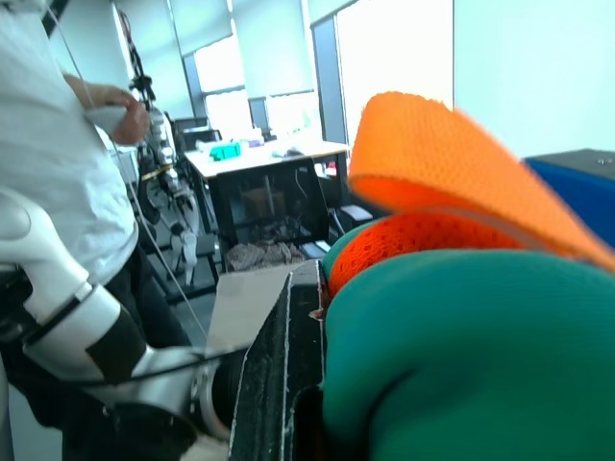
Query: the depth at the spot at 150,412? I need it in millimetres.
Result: 284
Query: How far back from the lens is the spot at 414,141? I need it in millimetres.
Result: 66
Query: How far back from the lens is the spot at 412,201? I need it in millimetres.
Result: 66
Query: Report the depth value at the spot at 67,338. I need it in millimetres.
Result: 268
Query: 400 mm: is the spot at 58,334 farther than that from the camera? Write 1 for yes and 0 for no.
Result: 0
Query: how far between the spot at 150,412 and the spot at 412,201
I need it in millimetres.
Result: 293
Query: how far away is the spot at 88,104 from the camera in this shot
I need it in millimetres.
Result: 839
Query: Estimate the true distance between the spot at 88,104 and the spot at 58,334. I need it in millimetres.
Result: 742
